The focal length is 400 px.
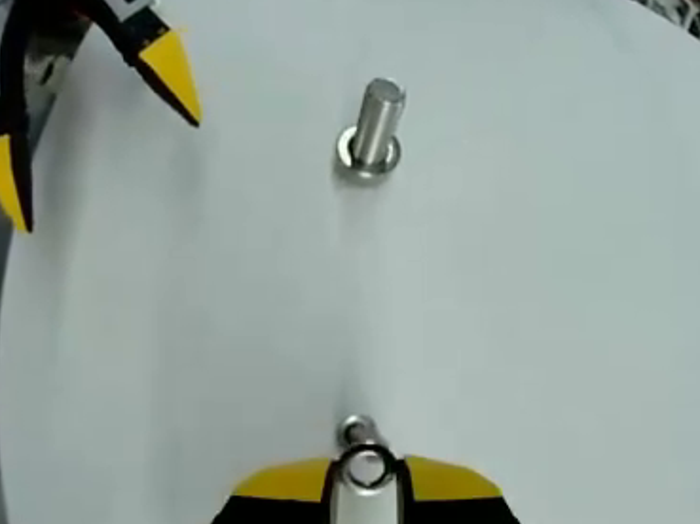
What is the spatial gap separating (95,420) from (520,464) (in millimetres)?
232

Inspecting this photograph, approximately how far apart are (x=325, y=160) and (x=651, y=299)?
25.0 centimetres

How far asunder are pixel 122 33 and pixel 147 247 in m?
0.12

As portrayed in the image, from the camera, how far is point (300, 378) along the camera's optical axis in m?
0.19

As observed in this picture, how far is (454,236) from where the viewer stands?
0.23 metres

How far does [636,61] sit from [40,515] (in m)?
0.66

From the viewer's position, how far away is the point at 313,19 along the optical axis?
272 mm

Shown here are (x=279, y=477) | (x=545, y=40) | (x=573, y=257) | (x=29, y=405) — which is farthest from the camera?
(x=545, y=40)

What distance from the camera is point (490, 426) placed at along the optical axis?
7.62 inches

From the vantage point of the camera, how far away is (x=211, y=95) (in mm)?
238

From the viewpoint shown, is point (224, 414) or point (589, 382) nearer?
point (224, 414)

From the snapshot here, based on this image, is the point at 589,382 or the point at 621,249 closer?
the point at 589,382

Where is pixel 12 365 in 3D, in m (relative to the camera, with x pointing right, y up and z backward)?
(-0.199, -0.057, -0.168)

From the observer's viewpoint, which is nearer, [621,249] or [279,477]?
[279,477]

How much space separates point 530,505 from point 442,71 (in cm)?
29.4

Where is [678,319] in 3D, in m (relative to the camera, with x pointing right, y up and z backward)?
(0.254, -0.041, -0.232)

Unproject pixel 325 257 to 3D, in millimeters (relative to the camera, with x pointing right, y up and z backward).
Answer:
(-13, 3, -212)

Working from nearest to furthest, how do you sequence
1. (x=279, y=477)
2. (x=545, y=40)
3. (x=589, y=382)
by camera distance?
(x=279, y=477) → (x=589, y=382) → (x=545, y=40)

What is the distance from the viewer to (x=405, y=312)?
208mm

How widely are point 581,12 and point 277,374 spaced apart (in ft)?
1.60

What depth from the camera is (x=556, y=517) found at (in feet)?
0.59

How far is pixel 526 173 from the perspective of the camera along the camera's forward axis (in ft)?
0.81

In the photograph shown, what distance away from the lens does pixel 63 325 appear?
0.594 feet
